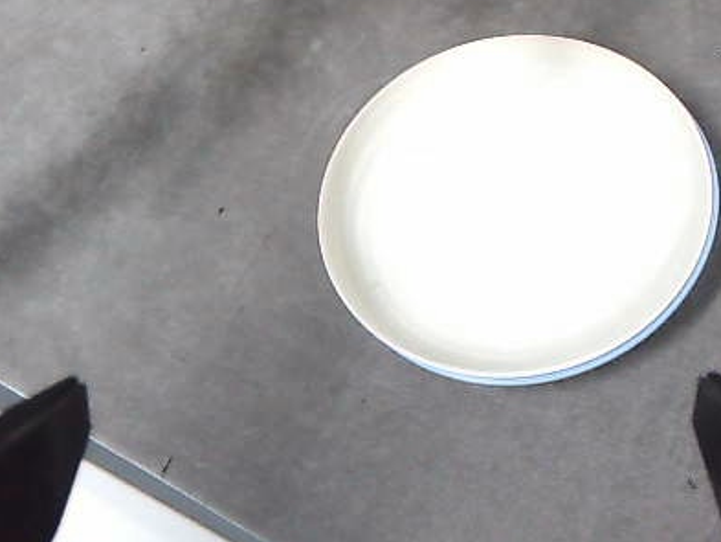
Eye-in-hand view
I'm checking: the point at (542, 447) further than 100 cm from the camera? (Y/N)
N
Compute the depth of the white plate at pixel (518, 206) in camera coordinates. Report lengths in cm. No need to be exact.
45
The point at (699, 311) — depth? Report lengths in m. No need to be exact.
0.40
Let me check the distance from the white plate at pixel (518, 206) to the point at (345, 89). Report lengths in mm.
154
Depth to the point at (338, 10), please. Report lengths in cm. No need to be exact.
57
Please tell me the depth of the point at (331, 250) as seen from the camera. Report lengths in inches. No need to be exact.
18
